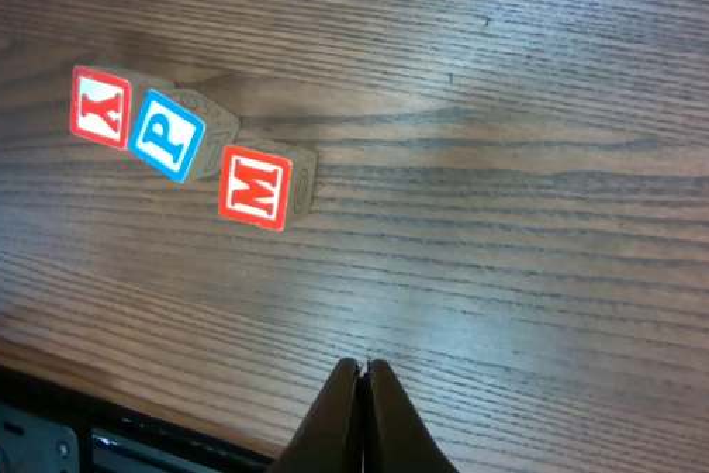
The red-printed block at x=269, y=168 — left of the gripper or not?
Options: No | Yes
Yes
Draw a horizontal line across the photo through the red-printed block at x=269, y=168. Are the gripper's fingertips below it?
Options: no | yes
yes
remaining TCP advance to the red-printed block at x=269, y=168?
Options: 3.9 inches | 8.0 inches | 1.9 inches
3.9 inches
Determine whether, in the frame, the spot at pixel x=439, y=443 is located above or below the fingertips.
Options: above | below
below
